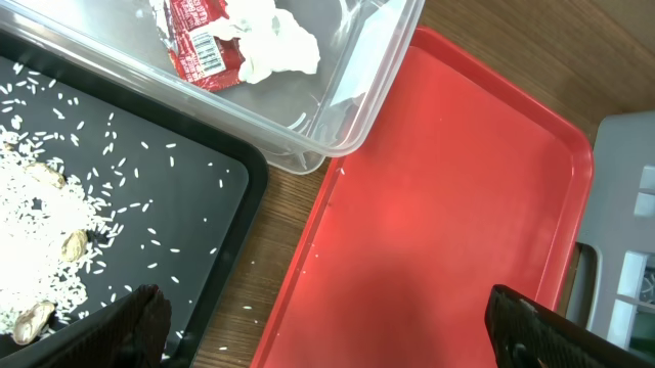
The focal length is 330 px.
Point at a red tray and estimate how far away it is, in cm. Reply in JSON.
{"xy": [444, 219], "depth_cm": 33.0}
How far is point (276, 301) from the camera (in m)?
0.274
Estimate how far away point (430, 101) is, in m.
0.324
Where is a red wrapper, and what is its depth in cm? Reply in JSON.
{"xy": [208, 60], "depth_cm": 24.4}
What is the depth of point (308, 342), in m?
0.283
